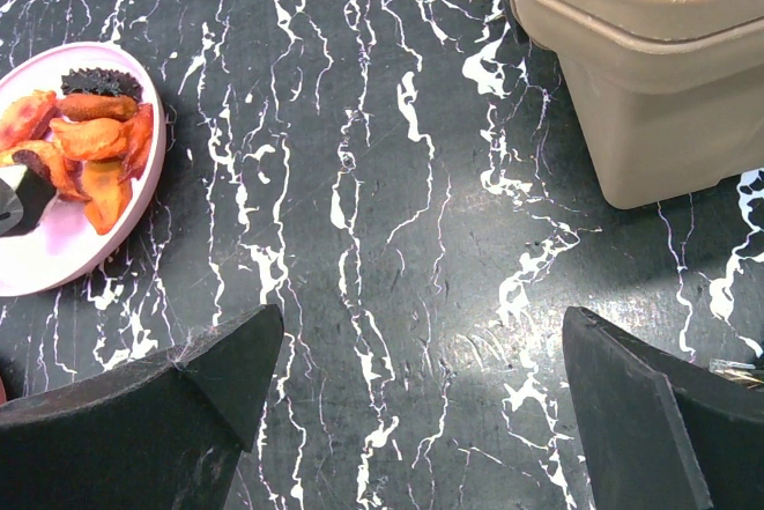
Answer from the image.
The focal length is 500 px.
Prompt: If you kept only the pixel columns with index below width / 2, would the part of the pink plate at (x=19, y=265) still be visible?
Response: yes

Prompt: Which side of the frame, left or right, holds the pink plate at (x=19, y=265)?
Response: left

